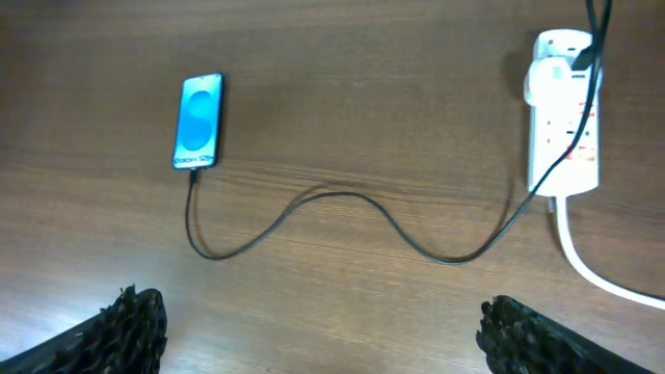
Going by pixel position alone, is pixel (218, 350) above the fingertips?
no
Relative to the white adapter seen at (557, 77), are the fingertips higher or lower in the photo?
lower
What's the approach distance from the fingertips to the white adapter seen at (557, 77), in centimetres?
31.8 centimeters
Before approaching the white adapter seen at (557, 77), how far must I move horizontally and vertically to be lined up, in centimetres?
right by 25.1 centimeters; up by 2.7 centimeters
